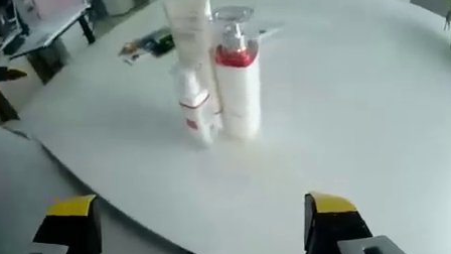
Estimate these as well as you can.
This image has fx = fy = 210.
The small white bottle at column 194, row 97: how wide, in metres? From the image, the width of the small white bottle at column 194, row 97 is estimated at 0.035 metres.
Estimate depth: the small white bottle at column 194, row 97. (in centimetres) The small white bottle at column 194, row 97 is at a depth of 22.1 centimetres.
